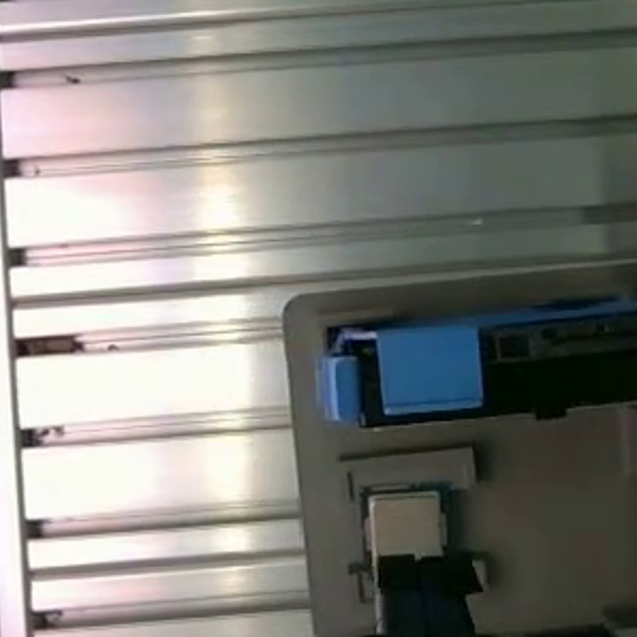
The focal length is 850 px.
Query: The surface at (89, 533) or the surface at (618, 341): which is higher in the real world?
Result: The surface at (618, 341) is higher.
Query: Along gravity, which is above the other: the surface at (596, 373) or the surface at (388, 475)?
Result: It's the surface at (596, 373).
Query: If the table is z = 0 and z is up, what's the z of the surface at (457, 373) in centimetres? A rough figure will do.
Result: It's 16 centimeters up.
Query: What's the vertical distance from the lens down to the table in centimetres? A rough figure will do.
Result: The camera is at 38 centimeters.
